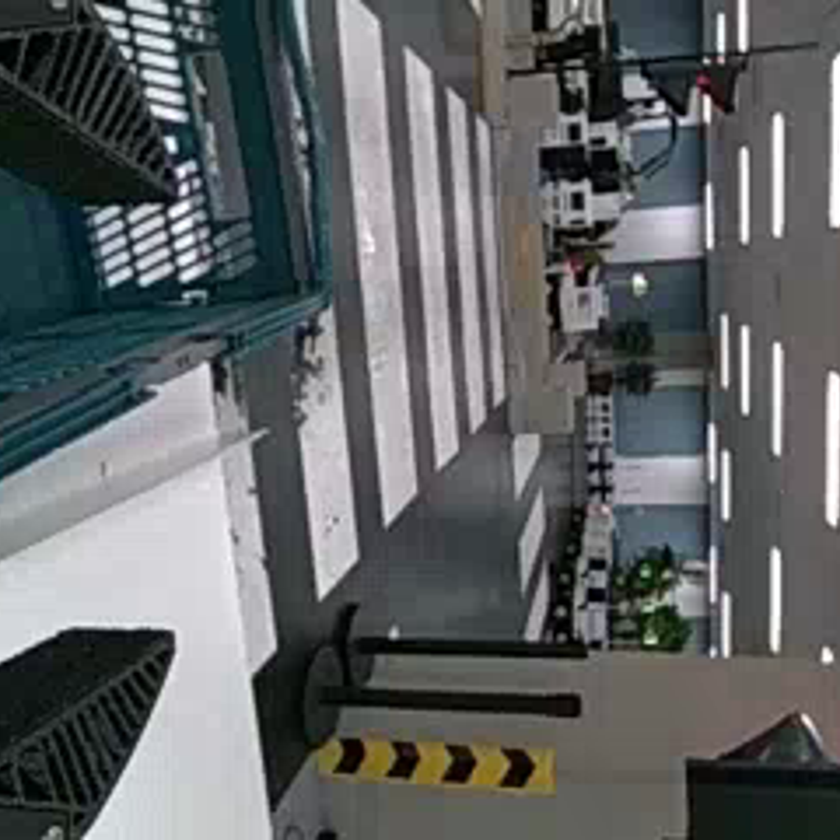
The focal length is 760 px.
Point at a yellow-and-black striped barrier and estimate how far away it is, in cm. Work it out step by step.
Position in the image: (358, 761)
Edges: (316, 757), (554, 773)
Size in the image = √((554 − 316)² + (773 − 757)²) = 239 px
Actual size ≈ 79.1 cm
Distance from the camera = focal length × actual size / size in the image = 760 × 79.1 / 239 = 251.5 cm
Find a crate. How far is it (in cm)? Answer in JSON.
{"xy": [29, 306], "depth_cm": 42.2}
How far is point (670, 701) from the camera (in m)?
2.70
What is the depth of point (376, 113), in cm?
332.1
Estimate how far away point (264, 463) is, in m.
2.26
